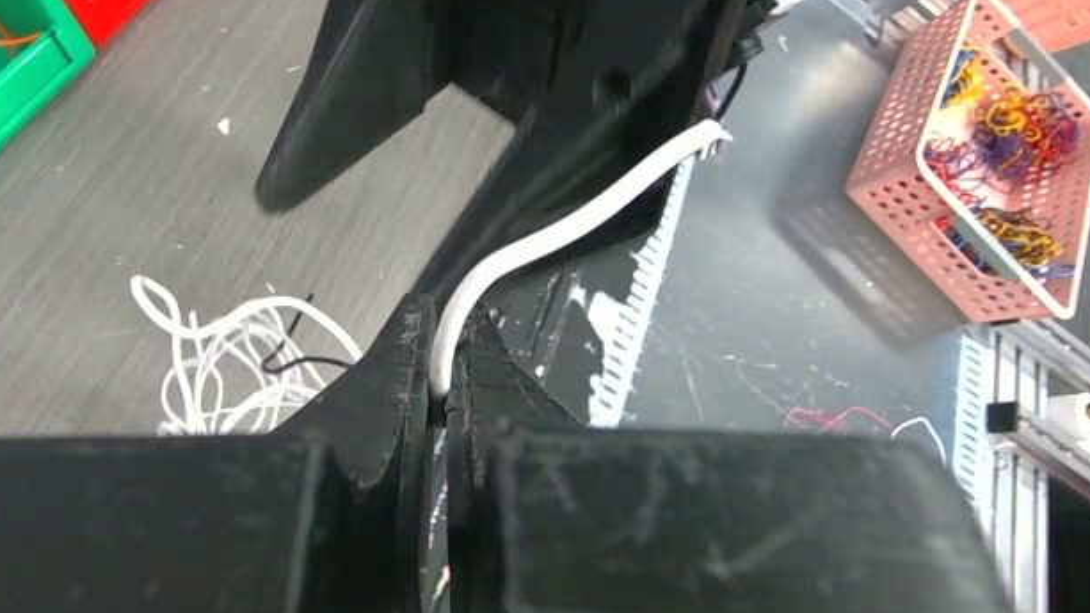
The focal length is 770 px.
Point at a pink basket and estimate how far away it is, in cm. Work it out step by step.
Position in the image: (895, 189)
Edges: (896, 70), (1084, 262)
Span in the image = sqrt((1084 - 896)^2 + (262 - 70)^2) = 269 px
True span: about 24.3 cm
Depth = focal length * true span / span in the image = 770 * 24.3 / 269 = 69.6 cm
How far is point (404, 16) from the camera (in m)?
0.215
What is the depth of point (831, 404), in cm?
62.5
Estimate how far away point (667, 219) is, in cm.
61.3
